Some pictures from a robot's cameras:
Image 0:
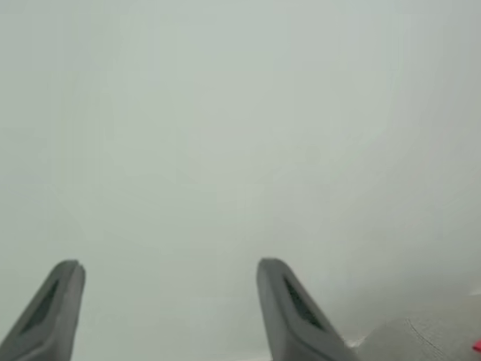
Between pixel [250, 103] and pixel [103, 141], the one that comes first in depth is pixel [103, 141].
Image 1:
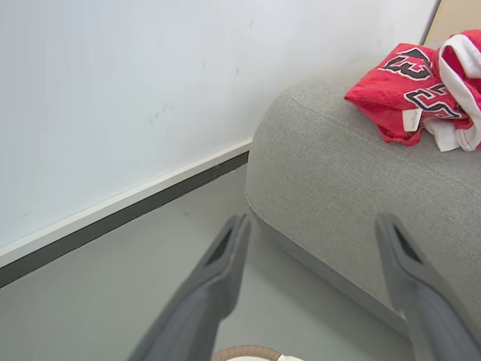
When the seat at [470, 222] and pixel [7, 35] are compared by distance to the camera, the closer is the seat at [470, 222].
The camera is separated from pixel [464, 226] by 31.3 centimetres.
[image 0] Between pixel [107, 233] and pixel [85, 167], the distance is 10.5 centimetres.
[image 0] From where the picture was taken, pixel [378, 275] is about 91.5 centimetres away.
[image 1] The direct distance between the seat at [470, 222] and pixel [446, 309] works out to 33.5 centimetres.
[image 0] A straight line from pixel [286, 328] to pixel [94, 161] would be 51.9 centimetres long.
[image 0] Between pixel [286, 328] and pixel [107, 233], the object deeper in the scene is pixel [107, 233].
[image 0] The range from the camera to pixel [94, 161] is 55.7 centimetres.
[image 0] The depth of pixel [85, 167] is 55.2 centimetres.
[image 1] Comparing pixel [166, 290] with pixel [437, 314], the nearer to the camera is pixel [437, 314].
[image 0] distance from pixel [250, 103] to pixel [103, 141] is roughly 21.8 centimetres
